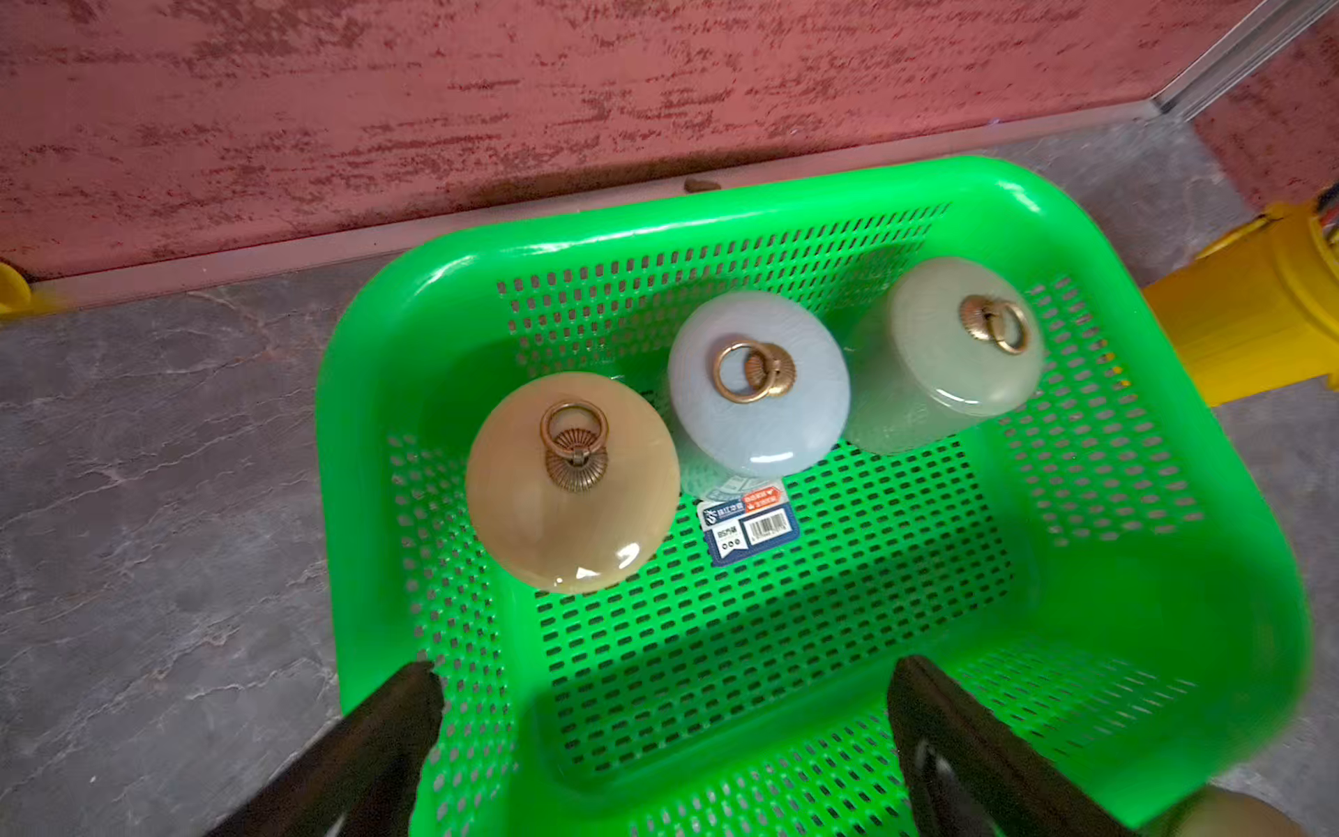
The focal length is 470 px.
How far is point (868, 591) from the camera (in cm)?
26.9
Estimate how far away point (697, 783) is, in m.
0.22
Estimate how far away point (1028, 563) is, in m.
0.29
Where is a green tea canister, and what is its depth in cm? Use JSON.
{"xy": [941, 356], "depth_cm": 21.5}
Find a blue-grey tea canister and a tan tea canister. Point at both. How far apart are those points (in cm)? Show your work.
Blue-grey tea canister: at (758, 405), depth: about 18.9 cm
Tan tea canister: at (572, 501), depth: about 16.5 cm
Difference in the image plane: about 7.6 cm
Depth difference = 18.9 - 16.5 = 2.4 cm
Straight-line distance = sqrt(difference in the image plane^2 + depth difference^2) = sqrt(7.6^2 + 2.4^2) = 8.0 cm
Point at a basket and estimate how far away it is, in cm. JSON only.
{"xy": [724, 217], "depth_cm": 21.4}
